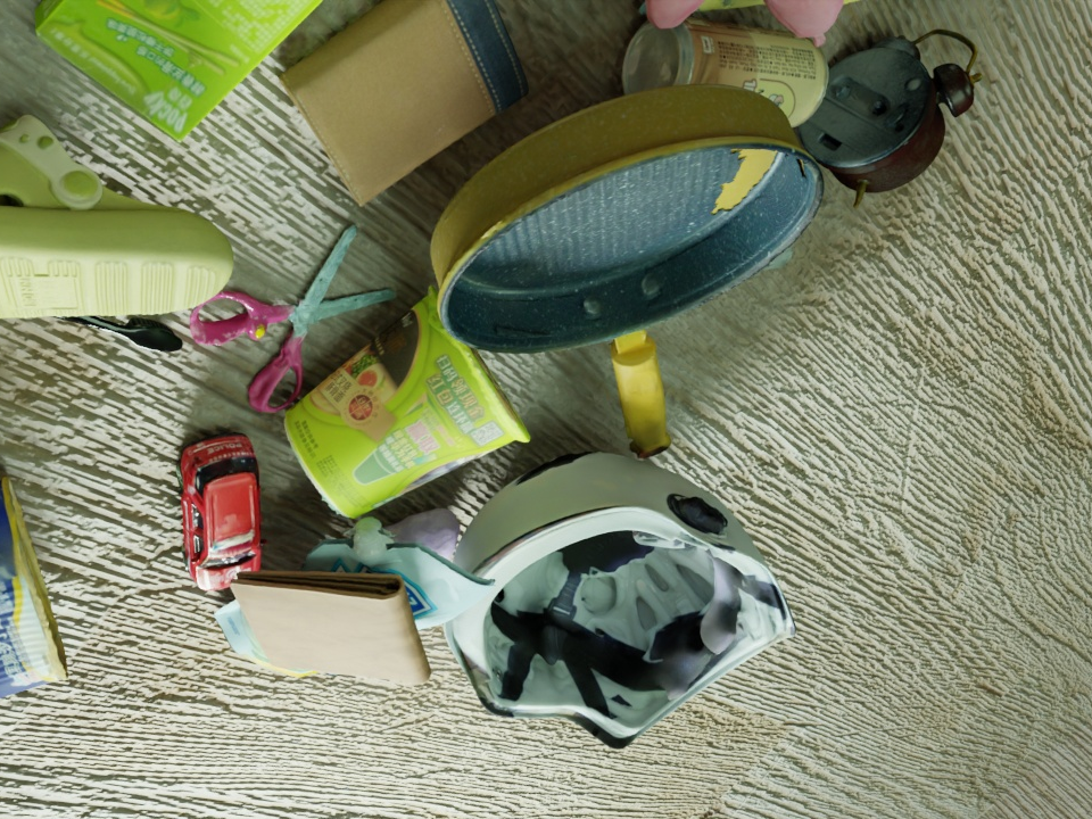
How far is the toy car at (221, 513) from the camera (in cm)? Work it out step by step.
Edge pixels: (218, 435), (224, 590)
Real size ≈ 9.9 cm
Apparent size = √((224 − 218)² + (590 − 435)²) = 155 px
Focal length ≈ 1040 px
Depth = focal length × real size / apparent size = 1040 × 9.9 / 155 = 66.4 cm
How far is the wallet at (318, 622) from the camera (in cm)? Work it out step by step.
Edge pixels: (231, 584), (428, 677)
Real size ≈ 14.1 cm
Apparent size = √((428 − 231)² + (677 − 584)²) = 218 px
Depth = focal length × real size / apparent size = 1040 × 14.1 / 218 = 67.3 cm
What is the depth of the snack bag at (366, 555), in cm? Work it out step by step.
Edge pixels: (236, 653), (458, 525)
Real size ≈ 17.3 cm
Apparent size = √((458 − 236)² + (653 − 525)²) = 256 px
Depth = focal length × real size / apparent size = 1040 × 17.3 / 256 = 70.3 cm
